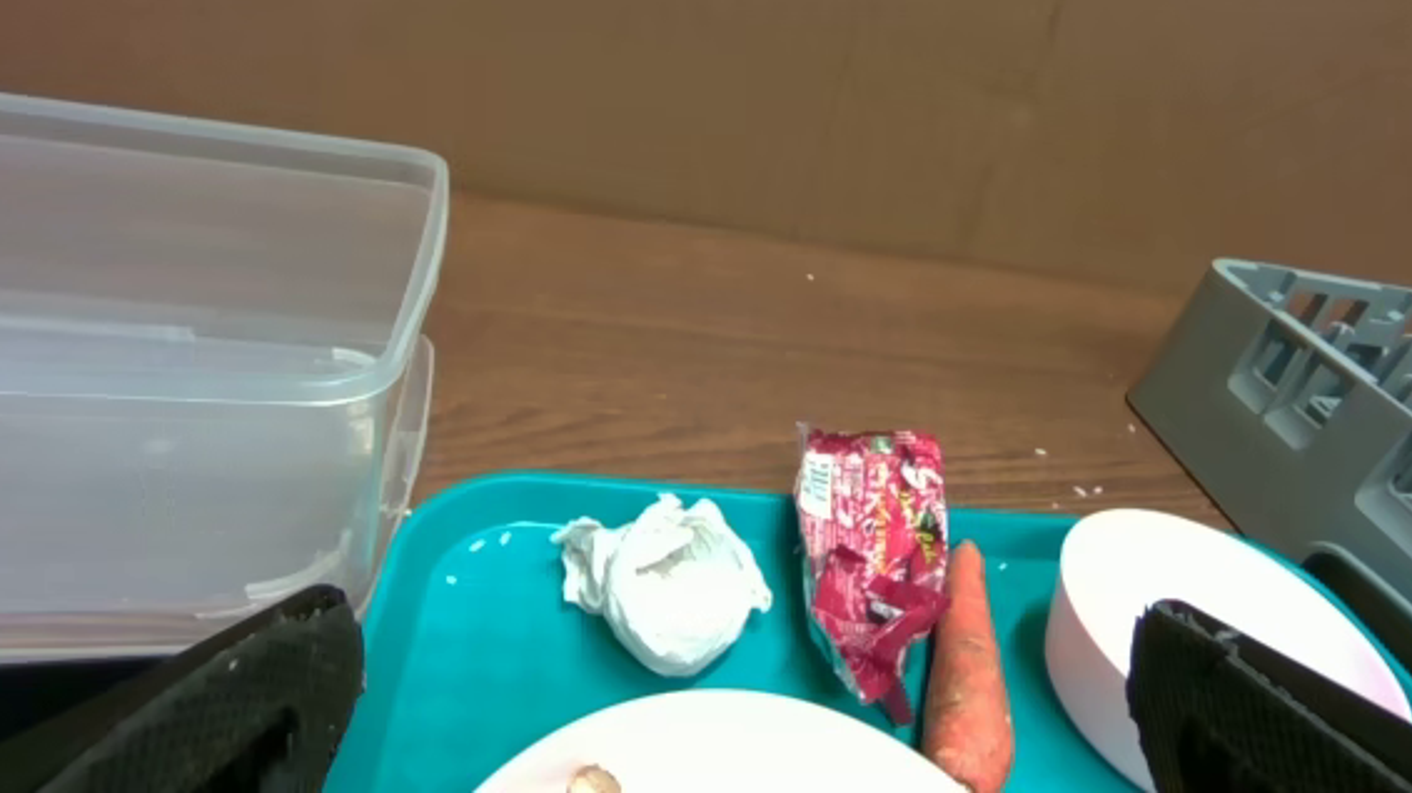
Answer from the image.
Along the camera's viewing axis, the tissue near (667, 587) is 28cm out.
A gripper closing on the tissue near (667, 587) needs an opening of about 6cm.
